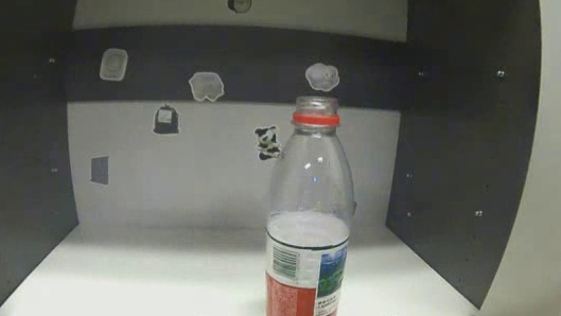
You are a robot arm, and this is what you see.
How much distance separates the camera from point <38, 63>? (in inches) 12.7
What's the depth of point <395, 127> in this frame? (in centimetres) 49.6
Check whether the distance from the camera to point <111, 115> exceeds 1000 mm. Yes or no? no
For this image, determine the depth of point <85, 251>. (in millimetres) 375
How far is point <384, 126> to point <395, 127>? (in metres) 0.018
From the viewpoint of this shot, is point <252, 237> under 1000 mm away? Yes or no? yes
